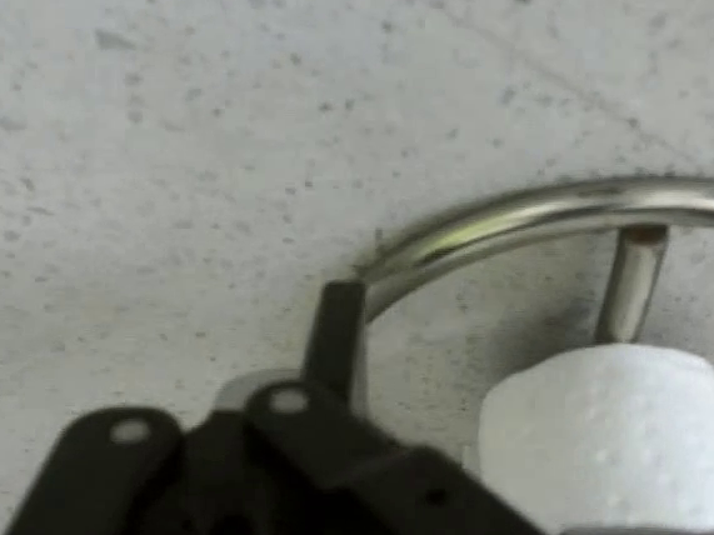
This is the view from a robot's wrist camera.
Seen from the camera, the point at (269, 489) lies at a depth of 5 inches.
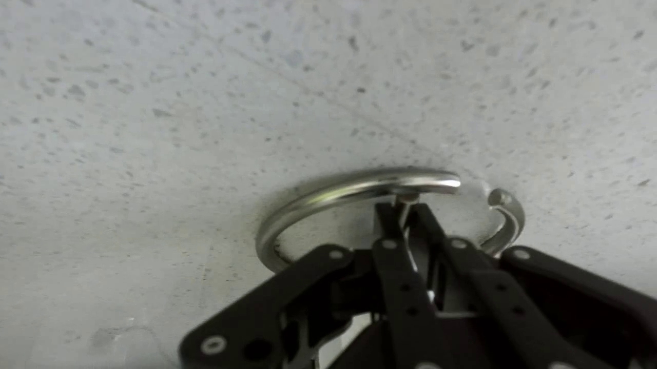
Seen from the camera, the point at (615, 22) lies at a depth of 4 inches.
